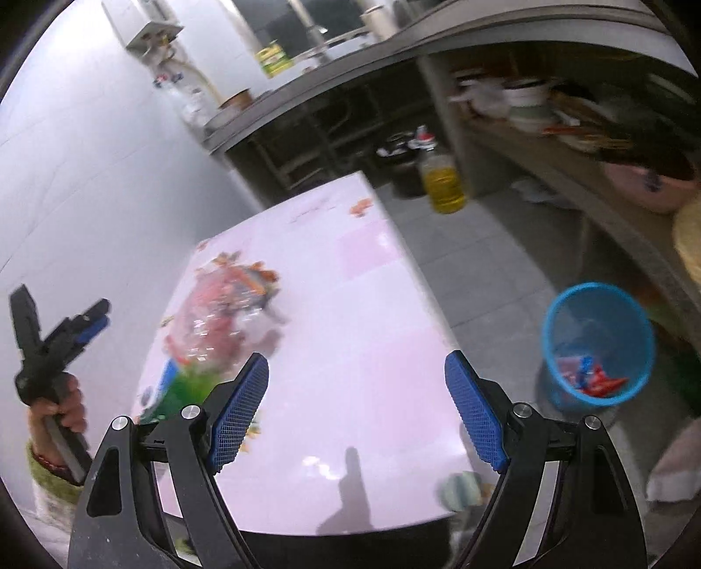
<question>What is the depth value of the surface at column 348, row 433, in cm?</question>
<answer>18.0 cm</answer>
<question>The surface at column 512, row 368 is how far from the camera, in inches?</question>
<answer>21.5 in</answer>
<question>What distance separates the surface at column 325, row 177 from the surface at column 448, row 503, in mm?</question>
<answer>1704 mm</answer>
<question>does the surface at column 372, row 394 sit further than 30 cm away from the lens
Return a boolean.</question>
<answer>False</answer>
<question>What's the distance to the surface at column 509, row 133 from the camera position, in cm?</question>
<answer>59.7 cm</answer>
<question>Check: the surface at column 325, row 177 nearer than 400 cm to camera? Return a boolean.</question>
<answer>True</answer>
